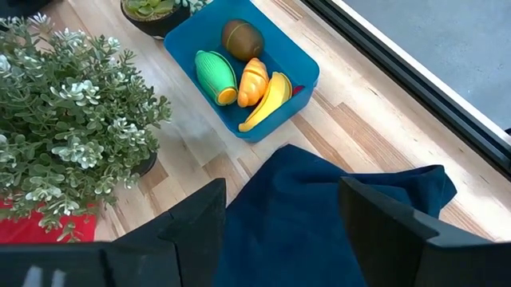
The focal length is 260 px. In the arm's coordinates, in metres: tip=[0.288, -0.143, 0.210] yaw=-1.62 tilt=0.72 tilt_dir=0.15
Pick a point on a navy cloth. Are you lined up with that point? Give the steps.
Navy cloth: pixel (286, 249)
Spot straight below the gripper: (300, 219)
Gap right in the picture ≈ -0.017 m
Gap up in the picture ≈ -0.033 m
Picture right, in the arm's axes = (cos(yaw), sin(yaw)) = (cos(-1.62), sin(-1.62)) = (-0.049, -0.999)
Picture up, in the arm's axes = (-sin(yaw), cos(yaw)) = (0.999, -0.049)
Move = gap right × picture right + gap up × picture up = -0.017 × (-0.049, -0.999) + (-0.033) × (0.999, -0.049) = (-0.032, 0.019) m
New position = tip + move = (0.288, -0.143) + (-0.032, 0.019) = (0.256, -0.124) m
Distance to move = √((-0.032)² + 0.019²) = 0.037 m
Lined up (within 0.02 m)? 0.037 ≥ 0.02, so no
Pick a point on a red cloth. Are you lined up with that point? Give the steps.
Red cloth: pixel (21, 231)
Spot straight below the gripper: (300, 219)
Gap right in the picture ≈ -0.365 m
Gap up in the picture ≈ -0.015 m
Picture right, in the arm's axes = (cos(yaw), sin(yaw)) = (cos(-1.62), sin(-1.62)) = (-0.049, -0.999)
Picture up, in the arm's axes = (-sin(yaw), cos(yaw)) = (0.999, -0.049)
Move = gap right × picture right + gap up × picture up = -0.365 × (-0.049, -0.999) + (-0.015) × (0.999, -0.049) = (0.003, 0.365) m
New position = tip + move = (0.288, -0.143) + (0.003, 0.365) = (0.291, 0.222) m
Distance to move = √(0.003² + 0.365²) = 0.365 m
Lined up (within 0.02 m)? 0.365 ≥ 0.02, so no
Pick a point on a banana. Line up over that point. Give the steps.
Banana: pixel (277, 94)
Spot straight below the gripper: (300, 219)
Gap right in the picture ≈ -0.021 m
Gap up in the picture ≈ 0.154 m
Picture right, in the arm's axes = (cos(yaw), sin(yaw)) = (cos(-1.62), sin(-1.62)) = (-0.049, -0.999)
Picture up, in the arm's axes = (-sin(yaw), cos(yaw)) = (0.999, -0.049)
Move = gap right × picture right + gap up × picture up = -0.021 × (-0.049, -0.999) + 0.154 × (0.999, -0.049) = (0.155, 0.013) m
New position = tip + move = (0.288, -0.143) + (0.155, 0.013) = (0.443, -0.130) m
Distance to move = √(0.155² + 0.013²) = 0.156 m
Lined up before moving (within 0.02 m)? 0.156 ≥ 0.02, so no
